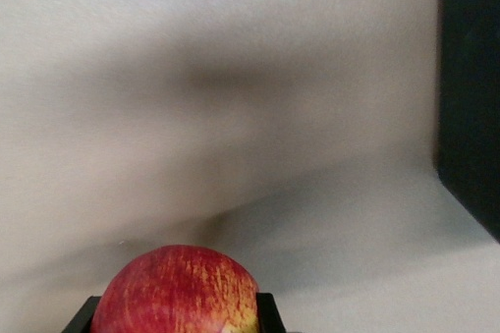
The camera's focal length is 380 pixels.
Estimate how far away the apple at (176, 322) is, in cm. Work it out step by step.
Actual size ≈ 6.0 cm
Edge pixels: (91, 322), (257, 322)
Size in pixels = 257 - 91 = 166 px
Depth = focal length · actual size / size in pixels = 380 · 6.0 / 166 = 13.7 cm
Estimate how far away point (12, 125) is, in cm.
16.7
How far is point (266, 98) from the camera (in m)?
0.164
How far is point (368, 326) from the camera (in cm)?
21.9
